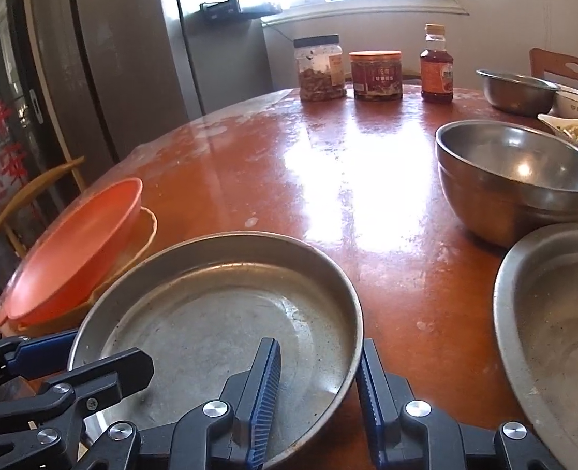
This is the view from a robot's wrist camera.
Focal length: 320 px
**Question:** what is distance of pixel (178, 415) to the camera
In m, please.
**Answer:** 0.12 metres.

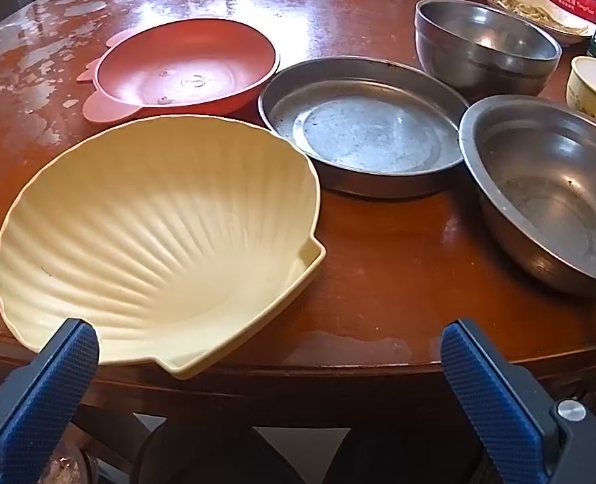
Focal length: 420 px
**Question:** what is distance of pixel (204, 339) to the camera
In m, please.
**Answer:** 0.15 metres.

